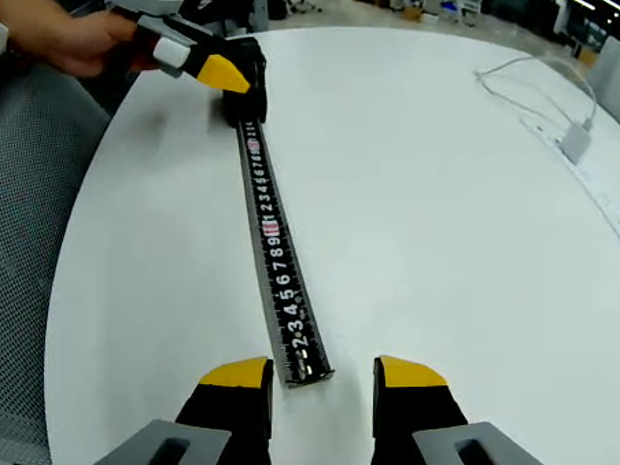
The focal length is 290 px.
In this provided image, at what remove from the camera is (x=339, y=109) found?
1.000 feet

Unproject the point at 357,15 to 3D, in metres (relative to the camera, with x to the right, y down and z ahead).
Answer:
(0.598, -2.852, 3.019)

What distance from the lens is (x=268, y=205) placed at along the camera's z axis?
0.210 m

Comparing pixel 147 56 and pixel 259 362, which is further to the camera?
pixel 147 56

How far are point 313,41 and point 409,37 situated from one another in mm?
234

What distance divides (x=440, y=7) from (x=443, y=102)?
447.2 centimetres

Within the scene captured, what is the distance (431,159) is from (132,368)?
0.982 feet

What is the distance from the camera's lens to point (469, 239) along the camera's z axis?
0.668 ft

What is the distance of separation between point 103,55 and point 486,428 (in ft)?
1.207

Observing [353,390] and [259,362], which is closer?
[259,362]

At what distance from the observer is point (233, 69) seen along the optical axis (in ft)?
0.738

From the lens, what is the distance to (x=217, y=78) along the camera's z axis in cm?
22.5

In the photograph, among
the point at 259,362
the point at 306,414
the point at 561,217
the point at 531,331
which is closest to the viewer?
the point at 259,362

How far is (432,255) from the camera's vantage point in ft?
0.642

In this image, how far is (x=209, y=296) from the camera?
177mm

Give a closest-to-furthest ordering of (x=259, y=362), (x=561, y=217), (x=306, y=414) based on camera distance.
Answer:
(x=259, y=362)
(x=306, y=414)
(x=561, y=217)

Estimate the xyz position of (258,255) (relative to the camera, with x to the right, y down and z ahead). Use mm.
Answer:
(-34, 16, 190)

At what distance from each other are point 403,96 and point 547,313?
0.299 meters

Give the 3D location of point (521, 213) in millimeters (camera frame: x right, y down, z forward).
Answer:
(198, -15, 220)

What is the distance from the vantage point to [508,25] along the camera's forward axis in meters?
3.230

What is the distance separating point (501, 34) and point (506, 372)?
199.26 inches

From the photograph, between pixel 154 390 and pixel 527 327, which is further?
pixel 527 327

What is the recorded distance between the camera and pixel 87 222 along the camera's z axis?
0.681 ft
